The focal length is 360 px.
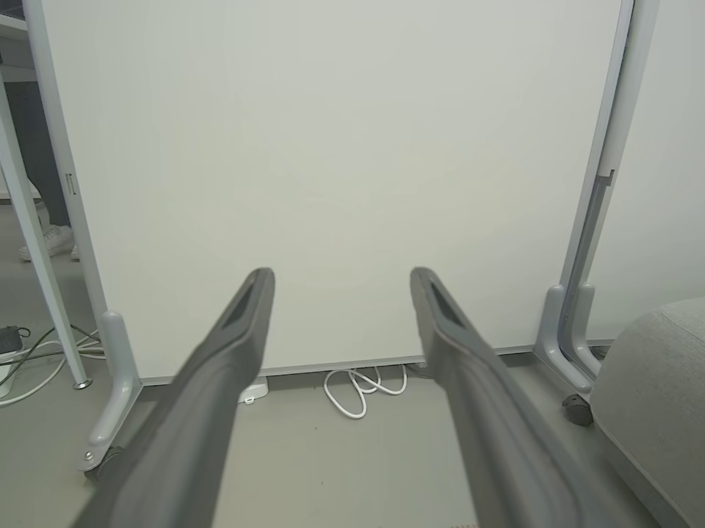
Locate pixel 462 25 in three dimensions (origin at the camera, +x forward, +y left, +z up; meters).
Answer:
(0.583, -0.186, 0.403)

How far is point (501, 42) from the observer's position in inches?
23.70

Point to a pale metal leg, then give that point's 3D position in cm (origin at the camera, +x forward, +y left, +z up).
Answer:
(23, 221), at (72.6, 68.7, 8.9)

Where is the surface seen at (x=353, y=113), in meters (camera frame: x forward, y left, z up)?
(0.618, -0.003, 0.263)

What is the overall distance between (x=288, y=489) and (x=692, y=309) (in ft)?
2.330

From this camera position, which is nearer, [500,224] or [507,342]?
[500,224]

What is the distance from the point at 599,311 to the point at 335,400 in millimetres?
676

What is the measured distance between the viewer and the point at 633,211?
0.769m

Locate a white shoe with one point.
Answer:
(48, 242)

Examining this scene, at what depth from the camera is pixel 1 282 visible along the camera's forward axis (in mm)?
1361

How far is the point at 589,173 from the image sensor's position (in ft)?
2.365

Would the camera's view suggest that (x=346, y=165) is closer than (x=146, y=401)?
Yes

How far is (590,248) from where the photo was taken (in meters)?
0.796

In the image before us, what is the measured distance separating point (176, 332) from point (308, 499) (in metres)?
0.405

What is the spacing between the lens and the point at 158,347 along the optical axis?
74.8 cm

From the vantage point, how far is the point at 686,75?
25.89 inches

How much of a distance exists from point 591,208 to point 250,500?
877 mm

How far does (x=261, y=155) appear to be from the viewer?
2.052ft

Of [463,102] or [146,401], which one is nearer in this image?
[463,102]
